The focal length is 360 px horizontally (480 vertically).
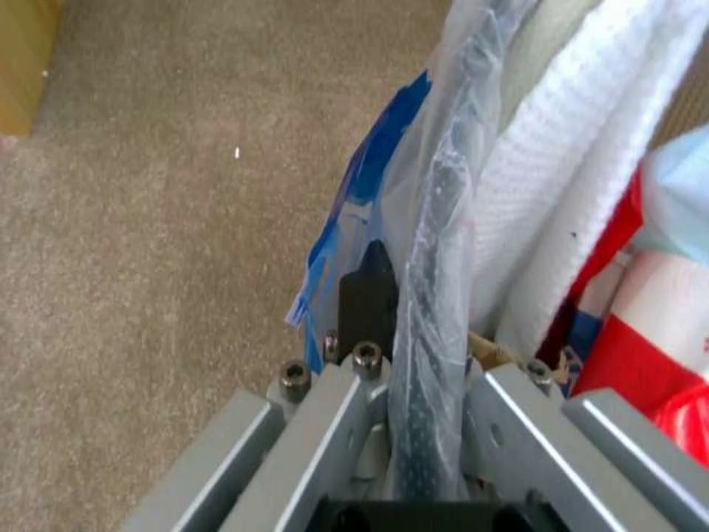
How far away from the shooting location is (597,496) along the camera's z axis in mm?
62

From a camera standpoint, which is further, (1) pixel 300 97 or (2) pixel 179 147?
(1) pixel 300 97

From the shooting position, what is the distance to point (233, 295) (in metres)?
0.380

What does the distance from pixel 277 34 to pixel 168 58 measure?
14.3 centimetres

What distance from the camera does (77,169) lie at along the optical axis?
38.6 centimetres

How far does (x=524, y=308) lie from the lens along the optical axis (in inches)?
5.16

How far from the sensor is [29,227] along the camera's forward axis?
0.359 metres

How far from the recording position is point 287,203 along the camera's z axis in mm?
423

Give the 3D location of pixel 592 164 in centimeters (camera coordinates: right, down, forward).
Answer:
(7.4, -2.4, 11.0)

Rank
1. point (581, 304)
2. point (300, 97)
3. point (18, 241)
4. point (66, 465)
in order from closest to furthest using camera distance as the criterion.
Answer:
point (581, 304) → point (66, 465) → point (18, 241) → point (300, 97)

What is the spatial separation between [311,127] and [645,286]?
40.2 centimetres

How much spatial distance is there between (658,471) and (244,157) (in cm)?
42.7

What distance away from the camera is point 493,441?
0.286 feet

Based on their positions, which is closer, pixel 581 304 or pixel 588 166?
pixel 588 166

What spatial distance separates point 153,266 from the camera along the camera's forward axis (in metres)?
0.372

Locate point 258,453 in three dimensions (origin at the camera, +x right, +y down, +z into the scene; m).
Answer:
(-0.021, 0.030, 0.078)

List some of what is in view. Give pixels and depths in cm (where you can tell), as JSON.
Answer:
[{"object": "clear bag", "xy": [413, 147]}, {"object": "white slipper", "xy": [562, 178], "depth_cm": 11.4}]
